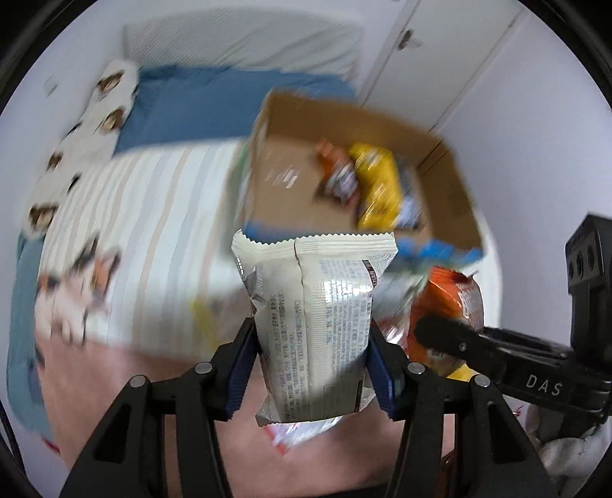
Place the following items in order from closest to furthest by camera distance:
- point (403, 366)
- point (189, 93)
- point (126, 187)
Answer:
1. point (403, 366)
2. point (126, 187)
3. point (189, 93)

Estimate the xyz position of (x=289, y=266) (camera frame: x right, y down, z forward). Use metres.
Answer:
(-0.007, 0.002, 0.088)

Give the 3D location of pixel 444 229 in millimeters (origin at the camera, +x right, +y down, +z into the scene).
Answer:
(229, -56, 346)

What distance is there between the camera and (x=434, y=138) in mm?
330

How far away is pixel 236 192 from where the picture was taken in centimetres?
31.6

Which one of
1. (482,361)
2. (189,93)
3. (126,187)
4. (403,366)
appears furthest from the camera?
(189,93)

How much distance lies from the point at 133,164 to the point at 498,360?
19.16 inches

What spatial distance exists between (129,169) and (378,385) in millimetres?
414

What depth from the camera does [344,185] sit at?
0.341m

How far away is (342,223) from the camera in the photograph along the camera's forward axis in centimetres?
33.9

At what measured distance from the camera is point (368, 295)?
9.0 centimetres

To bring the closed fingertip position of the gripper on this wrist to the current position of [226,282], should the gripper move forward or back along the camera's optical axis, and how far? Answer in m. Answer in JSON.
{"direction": "forward", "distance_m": 0.141}

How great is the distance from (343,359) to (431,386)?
42mm

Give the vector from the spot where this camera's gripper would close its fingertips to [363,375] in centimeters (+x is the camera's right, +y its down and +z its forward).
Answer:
(2.6, 1.9, -3.0)

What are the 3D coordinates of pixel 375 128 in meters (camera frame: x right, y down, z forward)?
(0.108, -0.218, 0.326)

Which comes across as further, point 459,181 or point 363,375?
point 459,181

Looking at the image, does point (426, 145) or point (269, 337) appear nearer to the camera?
point (269, 337)

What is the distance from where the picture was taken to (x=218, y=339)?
250 mm

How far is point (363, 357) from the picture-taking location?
9.7cm

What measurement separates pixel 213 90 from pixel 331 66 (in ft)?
2.926

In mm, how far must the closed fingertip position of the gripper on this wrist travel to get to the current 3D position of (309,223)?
214

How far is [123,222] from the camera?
24.7cm

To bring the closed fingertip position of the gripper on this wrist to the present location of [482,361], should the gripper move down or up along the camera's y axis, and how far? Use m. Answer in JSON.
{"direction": "down", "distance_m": 0.028}

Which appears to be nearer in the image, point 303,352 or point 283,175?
point 303,352

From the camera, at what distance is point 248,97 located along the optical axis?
92.5 centimetres

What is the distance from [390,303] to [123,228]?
0.383 m

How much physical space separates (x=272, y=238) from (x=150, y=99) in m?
1.171
